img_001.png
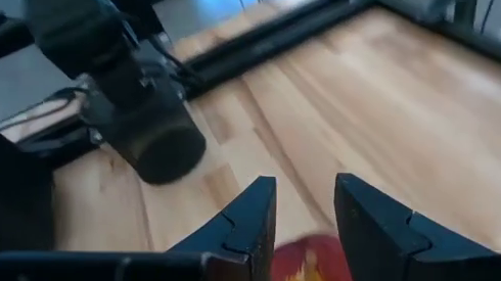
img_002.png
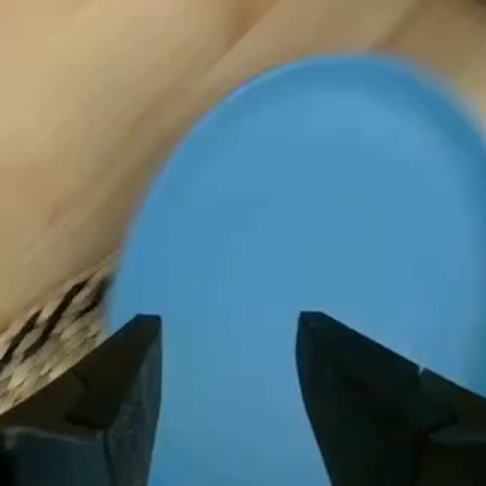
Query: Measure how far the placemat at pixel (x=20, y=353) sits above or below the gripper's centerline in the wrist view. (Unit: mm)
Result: A correction of 39 millimeters down.
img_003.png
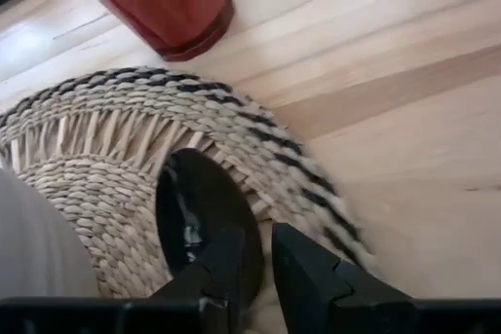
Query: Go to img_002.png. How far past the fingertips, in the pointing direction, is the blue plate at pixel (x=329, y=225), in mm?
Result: 97 millimeters along the approach axis.
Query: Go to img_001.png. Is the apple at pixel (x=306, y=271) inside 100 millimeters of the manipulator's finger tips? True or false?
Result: True.
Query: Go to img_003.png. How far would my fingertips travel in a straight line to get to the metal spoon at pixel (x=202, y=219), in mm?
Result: About 22 millimeters.
